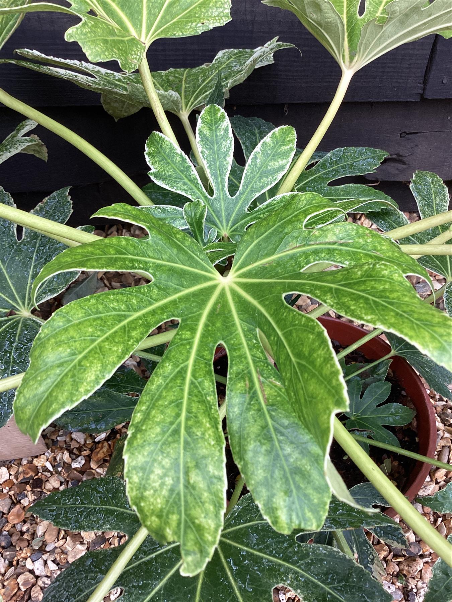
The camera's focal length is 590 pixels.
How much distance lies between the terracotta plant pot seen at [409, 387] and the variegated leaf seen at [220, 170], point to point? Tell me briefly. Straight line: 32.9 cm.
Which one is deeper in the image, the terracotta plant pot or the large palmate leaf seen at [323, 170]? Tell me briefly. The terracotta plant pot is more distant.
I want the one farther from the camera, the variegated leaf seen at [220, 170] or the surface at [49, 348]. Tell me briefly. the variegated leaf seen at [220, 170]
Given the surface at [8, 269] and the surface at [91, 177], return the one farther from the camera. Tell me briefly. The surface at [91, 177] is deeper.
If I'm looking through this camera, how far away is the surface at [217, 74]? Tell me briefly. I'd say 54.1 cm.
